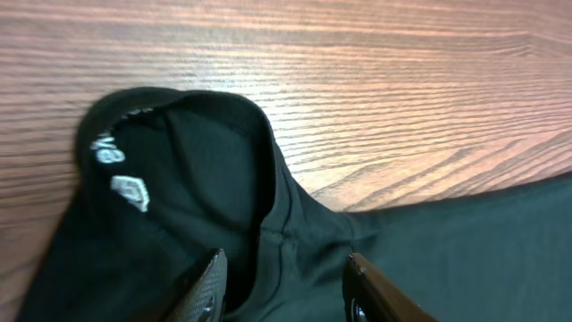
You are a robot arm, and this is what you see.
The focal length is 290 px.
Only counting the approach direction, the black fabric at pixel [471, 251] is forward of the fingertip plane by 11.0 centimetres.
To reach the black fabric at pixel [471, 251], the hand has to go right.
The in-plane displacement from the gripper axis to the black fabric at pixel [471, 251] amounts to 15.2 centimetres to the right and 9.9 centimetres down.
